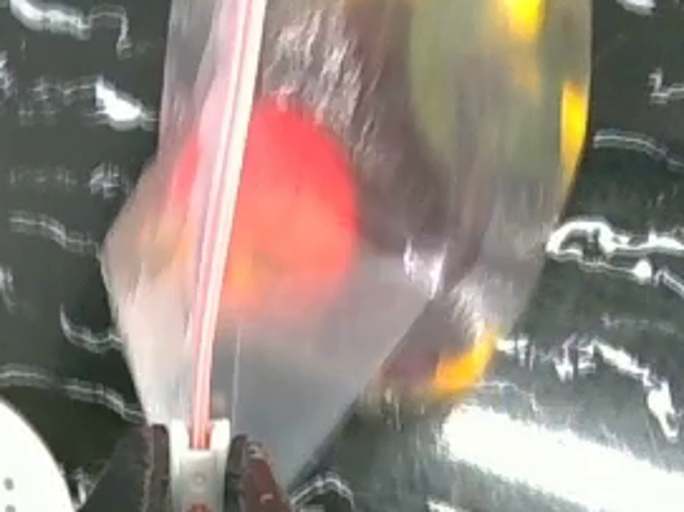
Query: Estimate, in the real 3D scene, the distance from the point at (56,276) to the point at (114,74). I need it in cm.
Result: 10.5 centimetres
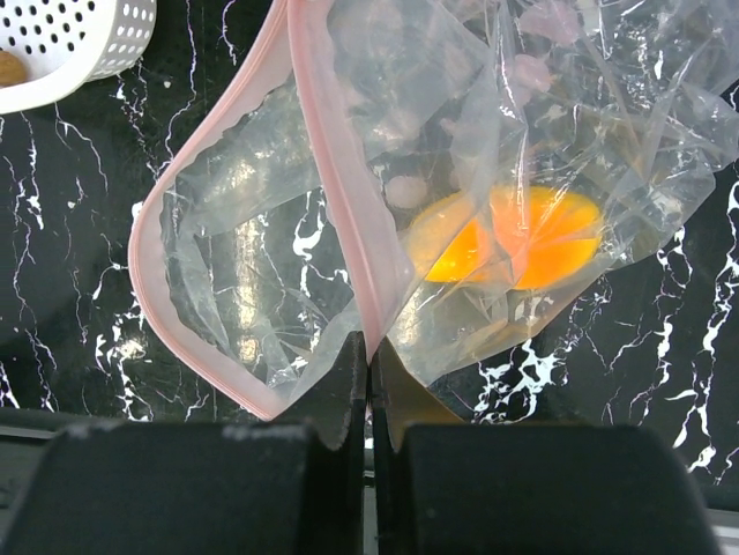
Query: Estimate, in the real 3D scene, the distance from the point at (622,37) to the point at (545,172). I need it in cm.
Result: 10.1 centimetres
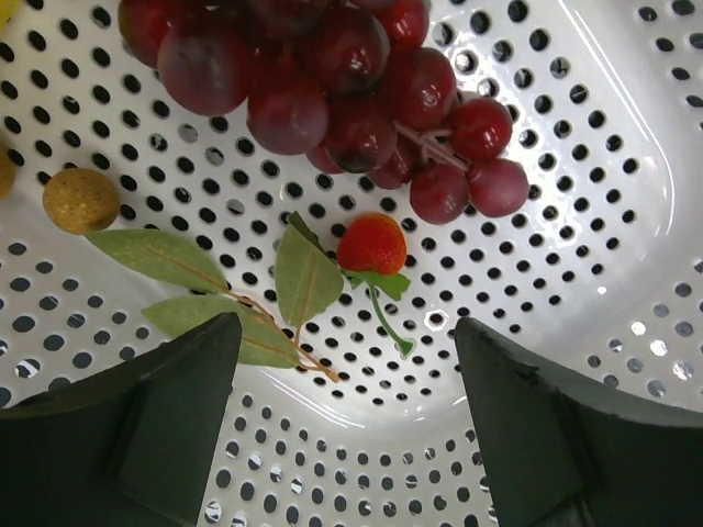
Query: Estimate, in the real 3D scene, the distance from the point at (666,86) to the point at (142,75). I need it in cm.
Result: 17.8 centimetres
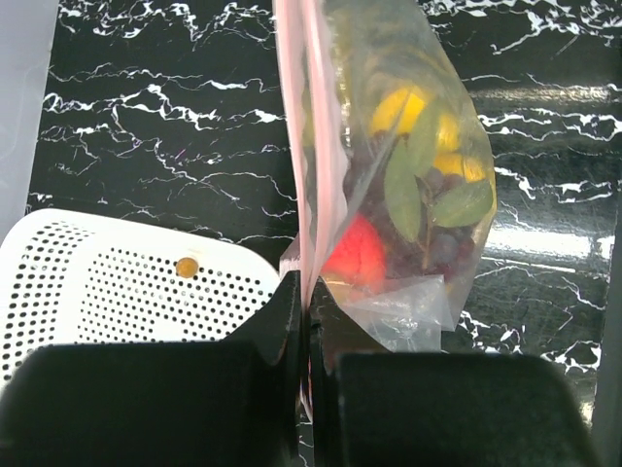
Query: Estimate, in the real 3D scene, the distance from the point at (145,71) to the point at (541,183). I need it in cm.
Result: 48.2 centimetres
